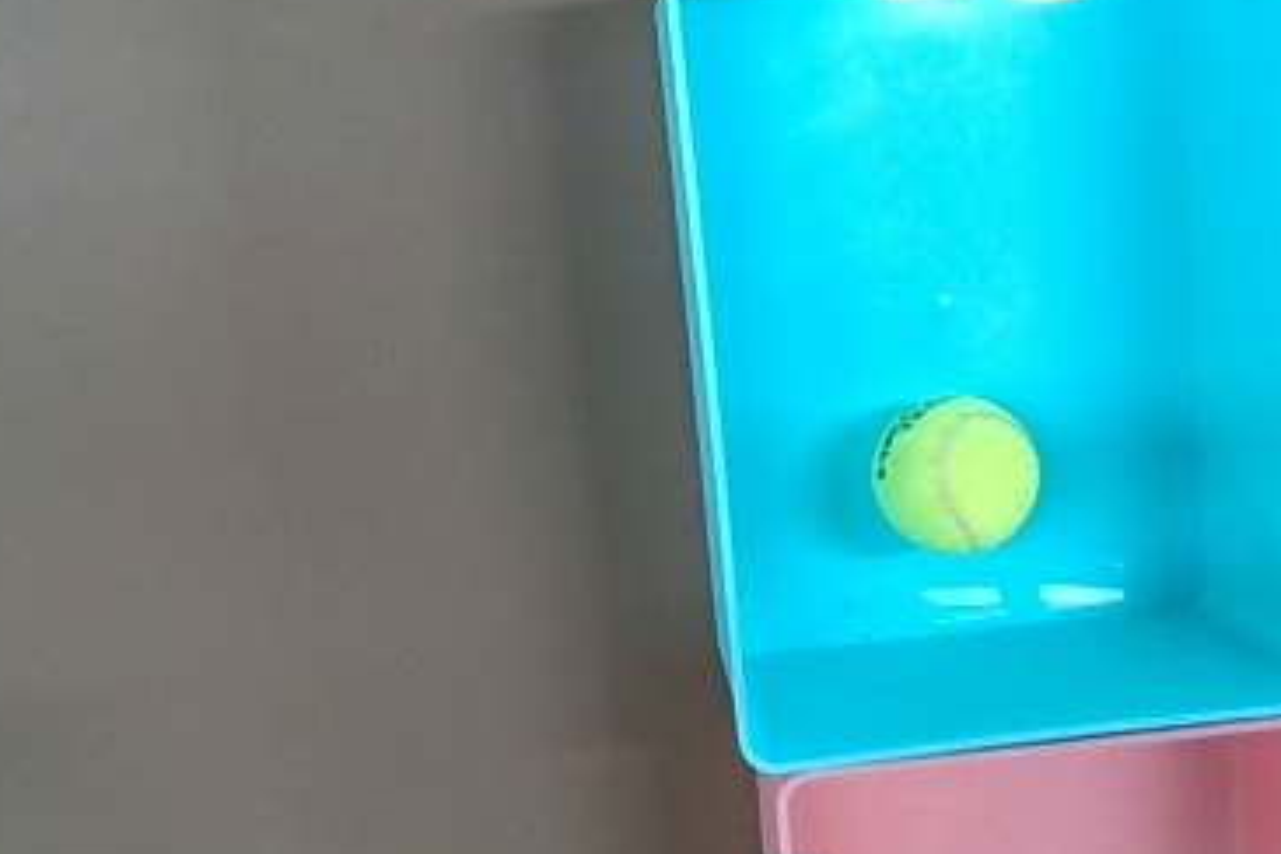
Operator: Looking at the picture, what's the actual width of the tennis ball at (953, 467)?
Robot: 6.4 centimetres
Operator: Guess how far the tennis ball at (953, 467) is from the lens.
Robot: 54.4 centimetres
